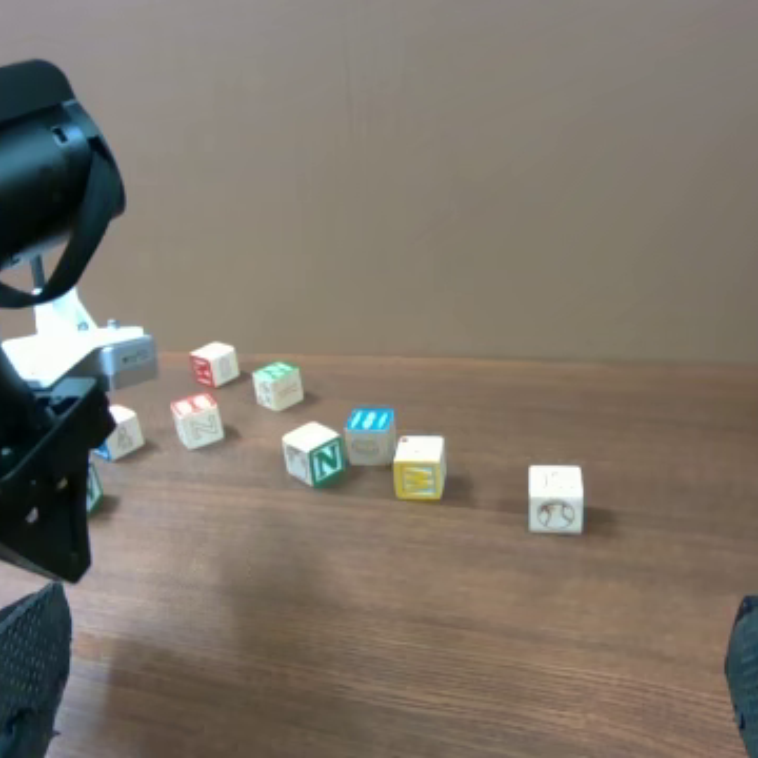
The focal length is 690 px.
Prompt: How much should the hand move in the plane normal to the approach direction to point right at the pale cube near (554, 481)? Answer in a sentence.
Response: To center the pale cube near (554, 481) on the tool axis, the gripper moves 3.5 inches right and 5.9 inches down.

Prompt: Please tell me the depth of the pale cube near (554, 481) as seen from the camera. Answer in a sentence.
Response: The scene depth at the pale cube near (554, 481) is 15.7 inches.

